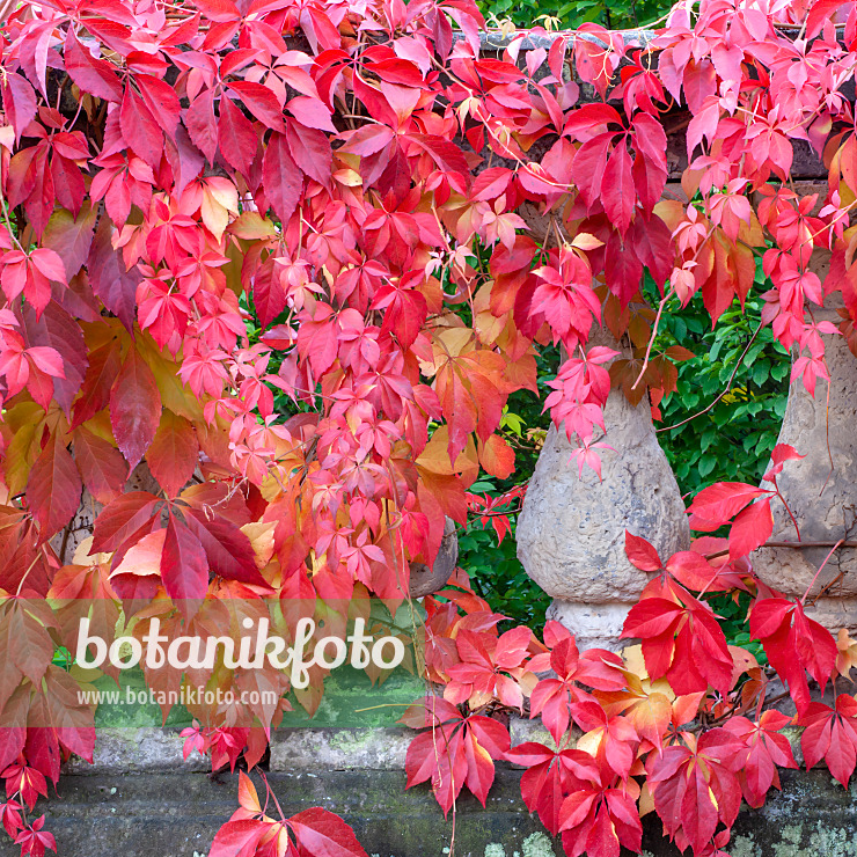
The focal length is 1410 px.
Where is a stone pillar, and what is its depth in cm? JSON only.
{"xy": [830, 484], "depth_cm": 198.0}
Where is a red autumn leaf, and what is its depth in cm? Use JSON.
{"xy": [696, 786], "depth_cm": 186.3}
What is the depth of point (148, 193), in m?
1.76
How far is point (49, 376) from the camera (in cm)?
179.6
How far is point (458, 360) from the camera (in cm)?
189.7
